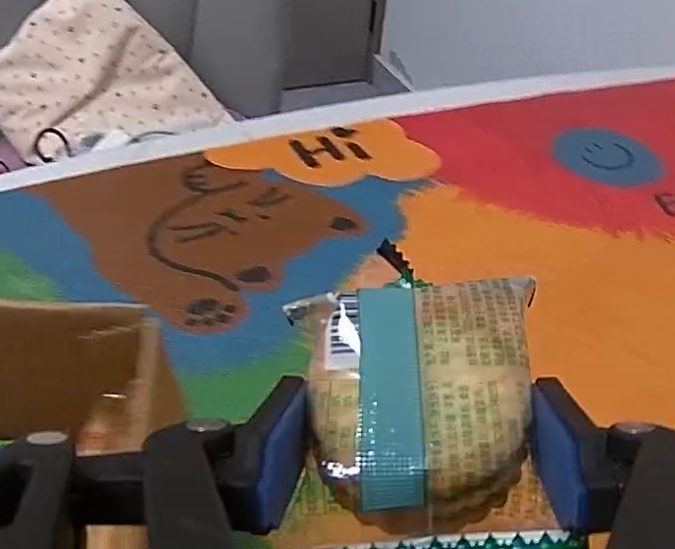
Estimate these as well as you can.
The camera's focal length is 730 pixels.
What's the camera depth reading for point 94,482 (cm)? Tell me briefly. About 10.3 centimeters from the camera.
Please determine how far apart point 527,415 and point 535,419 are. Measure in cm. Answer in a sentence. It's about 0.2 centimeters.
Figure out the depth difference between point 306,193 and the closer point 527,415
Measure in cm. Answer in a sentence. The gap is 35.0 centimeters.
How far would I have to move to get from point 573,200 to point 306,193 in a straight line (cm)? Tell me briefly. Somewhere around 18.9 centimeters.
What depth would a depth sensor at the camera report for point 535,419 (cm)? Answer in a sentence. That's 13.7 centimeters.
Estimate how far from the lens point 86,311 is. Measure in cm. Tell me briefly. Looks like 24.6 centimeters.
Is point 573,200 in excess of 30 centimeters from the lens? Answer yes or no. yes
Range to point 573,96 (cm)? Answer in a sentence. The camera is 63.8 centimeters from point 573,96.
